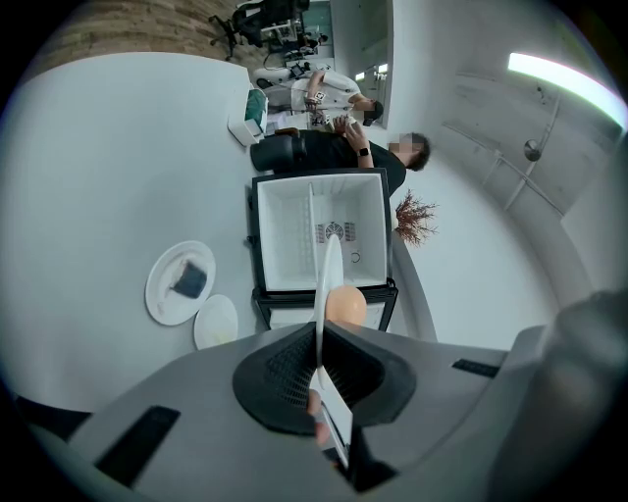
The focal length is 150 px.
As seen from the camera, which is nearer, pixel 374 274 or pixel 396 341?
pixel 396 341

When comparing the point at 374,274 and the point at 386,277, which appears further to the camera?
the point at 374,274

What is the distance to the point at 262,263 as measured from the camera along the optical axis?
0.487 metres

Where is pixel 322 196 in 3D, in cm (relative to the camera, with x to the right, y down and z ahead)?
(2.8, -24.4, 65.5)

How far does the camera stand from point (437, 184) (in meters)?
1.188

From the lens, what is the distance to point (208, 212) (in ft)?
0.982

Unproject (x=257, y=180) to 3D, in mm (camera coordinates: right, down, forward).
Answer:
(-200, -236, 461)

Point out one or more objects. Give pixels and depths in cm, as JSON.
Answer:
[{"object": "small white plate", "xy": [217, 321], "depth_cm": 28.5}]

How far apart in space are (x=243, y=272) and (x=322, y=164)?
65.1 cm

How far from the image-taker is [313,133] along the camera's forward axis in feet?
2.354

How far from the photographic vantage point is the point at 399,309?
732 millimetres

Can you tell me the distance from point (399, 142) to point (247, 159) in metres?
0.910

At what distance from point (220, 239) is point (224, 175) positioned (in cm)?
18.3

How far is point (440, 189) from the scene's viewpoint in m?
1.140

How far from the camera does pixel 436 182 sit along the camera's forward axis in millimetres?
1210

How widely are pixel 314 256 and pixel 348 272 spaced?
19.6cm

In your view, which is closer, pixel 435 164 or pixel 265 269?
pixel 265 269

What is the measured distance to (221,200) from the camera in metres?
0.349
